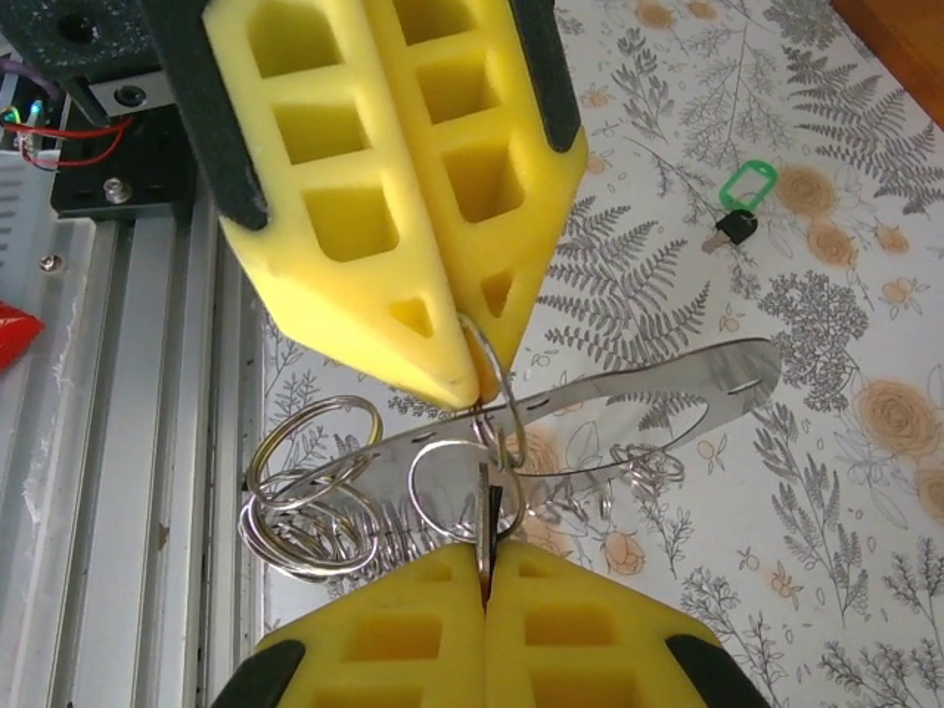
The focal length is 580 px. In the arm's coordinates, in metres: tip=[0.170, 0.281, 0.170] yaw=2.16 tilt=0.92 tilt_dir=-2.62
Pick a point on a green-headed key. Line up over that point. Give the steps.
Green-headed key: at (747, 183)
Spot straight below the gripper: (447, 621)
Gap right in the picture: about 0.179 m
Gap up in the picture: about 0.237 m
Picture right, in the arm's axes = (cos(yaw), sin(yaw)) = (cos(2.16), sin(2.16)) = (-0.556, 0.831)
Picture up, in the arm's axes = (-sin(yaw), cos(yaw)) = (-0.831, -0.556)
Move = gap right * picture right + gap up * picture up = 0.179 * (-0.556, 0.831) + 0.237 * (-0.831, -0.556) = (-0.296, 0.017) m
New position = tip + move = (0.170, 0.281) + (-0.296, 0.017) = (-0.126, 0.298) m
Distance to move = sqrt((-0.296)^2 + 0.017^2) = 0.296 m
Lined up to begin with (within 0.02 m)? 0.296 >= 0.02, so no
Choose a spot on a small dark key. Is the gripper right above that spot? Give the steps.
Small dark key: at (730, 226)
Spot straight below the gripper: (447, 621)
Gap right in the picture: about 0.160 m
Gap up in the picture: about 0.202 m
Picture right, in the arm's axes = (cos(yaw), sin(yaw)) = (cos(2.16), sin(2.16)) = (-0.556, 0.831)
Picture up, in the arm's axes = (-sin(yaw), cos(yaw)) = (-0.831, -0.556)
Move = gap right * picture right + gap up * picture up = 0.160 * (-0.556, 0.831) + 0.202 * (-0.831, -0.556) = (-0.257, 0.021) m
New position = tip + move = (0.170, 0.281) + (-0.257, 0.021) = (-0.087, 0.302) m
Distance to move = sqrt((-0.257)^2 + 0.021^2) = 0.258 m
Lined up (within 0.02 m)? 0.258 >= 0.02, so no
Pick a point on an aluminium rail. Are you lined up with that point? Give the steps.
Aluminium rail: at (133, 443)
Spot straight below the gripper: (447, 621)
Gap right in the picture: about -0.141 m
Gap up in the picture: about 0.073 m
Picture right, in the arm's axes = (cos(yaw), sin(yaw)) = (cos(2.16), sin(2.16)) = (-0.556, 0.831)
Picture up, in the arm's axes = (-sin(yaw), cos(yaw)) = (-0.831, -0.556)
Move = gap right * picture right + gap up * picture up = -0.141 * (-0.556, 0.831) + 0.073 * (-0.831, -0.556) = (0.018, -0.158) m
New position = tip + move = (0.170, 0.281) + (0.018, -0.158) = (0.188, 0.123) m
Distance to move = sqrt(0.018^2 + (-0.158)^2) = 0.159 m
Lined up (within 0.02 m)? 0.159 >= 0.02, so no
